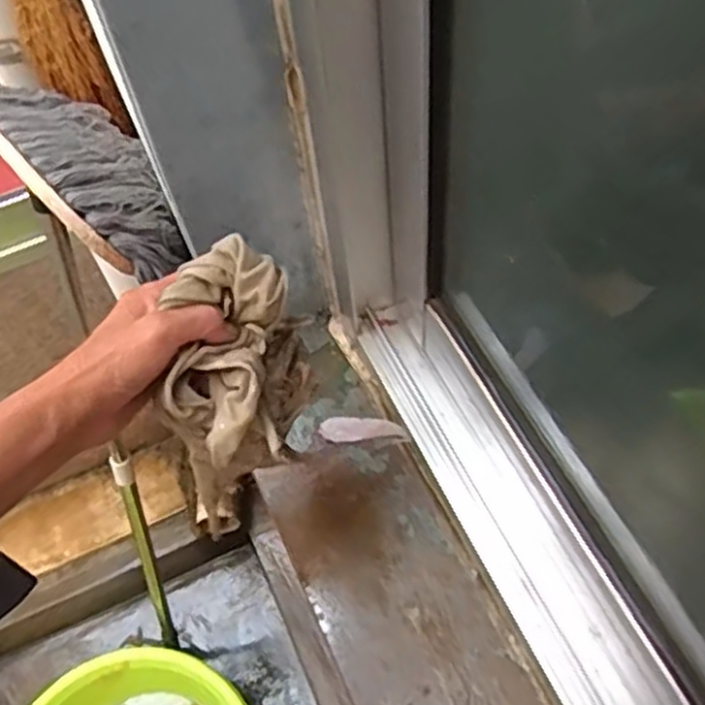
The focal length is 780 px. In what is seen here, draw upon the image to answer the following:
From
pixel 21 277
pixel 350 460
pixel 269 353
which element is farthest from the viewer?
pixel 21 277

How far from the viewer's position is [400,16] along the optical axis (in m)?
0.43

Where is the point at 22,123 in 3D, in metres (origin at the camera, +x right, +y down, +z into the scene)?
(-0.258, -0.179, 0.610)

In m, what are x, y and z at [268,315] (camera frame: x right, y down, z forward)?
(-0.051, -0.022, 0.467)

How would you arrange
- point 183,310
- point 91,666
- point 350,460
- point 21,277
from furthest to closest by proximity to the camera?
1. point 91,666
2. point 21,277
3. point 350,460
4. point 183,310

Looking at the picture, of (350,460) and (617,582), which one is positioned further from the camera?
(350,460)

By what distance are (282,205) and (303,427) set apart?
0.606 feet

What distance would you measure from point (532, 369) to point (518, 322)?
45mm

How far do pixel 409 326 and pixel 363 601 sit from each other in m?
0.22

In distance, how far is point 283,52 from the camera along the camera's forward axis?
45.8 centimetres

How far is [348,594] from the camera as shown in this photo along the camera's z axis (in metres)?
0.58

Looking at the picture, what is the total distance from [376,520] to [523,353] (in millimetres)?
189

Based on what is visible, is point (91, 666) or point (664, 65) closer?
point (664, 65)

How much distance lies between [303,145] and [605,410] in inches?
13.08

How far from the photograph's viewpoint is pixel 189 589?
1.43 m

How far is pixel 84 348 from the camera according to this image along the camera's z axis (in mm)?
443

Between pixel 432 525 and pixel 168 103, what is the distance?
34.6cm

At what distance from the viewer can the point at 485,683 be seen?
524 millimetres

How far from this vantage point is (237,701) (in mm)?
1256

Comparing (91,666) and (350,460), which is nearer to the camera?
(350,460)

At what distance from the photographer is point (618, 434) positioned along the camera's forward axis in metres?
0.64

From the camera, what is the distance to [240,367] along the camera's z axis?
45.0 centimetres

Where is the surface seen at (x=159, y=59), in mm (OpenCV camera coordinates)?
(-109, -166, 440)
